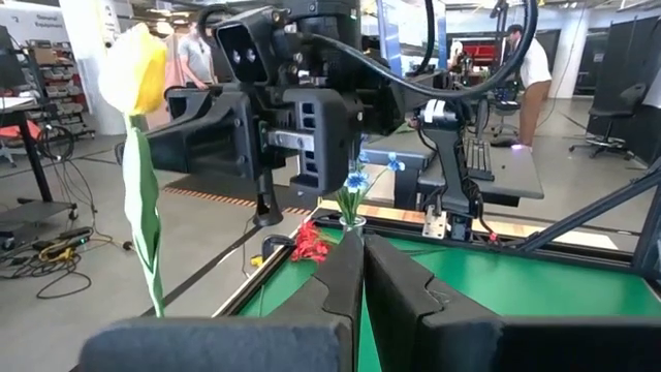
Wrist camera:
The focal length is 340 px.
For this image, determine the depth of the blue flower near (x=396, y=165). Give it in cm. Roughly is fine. 57 centimeters.
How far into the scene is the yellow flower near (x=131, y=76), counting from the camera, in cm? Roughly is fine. 17 centimeters.
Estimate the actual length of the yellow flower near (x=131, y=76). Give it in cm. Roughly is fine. 5 centimeters.
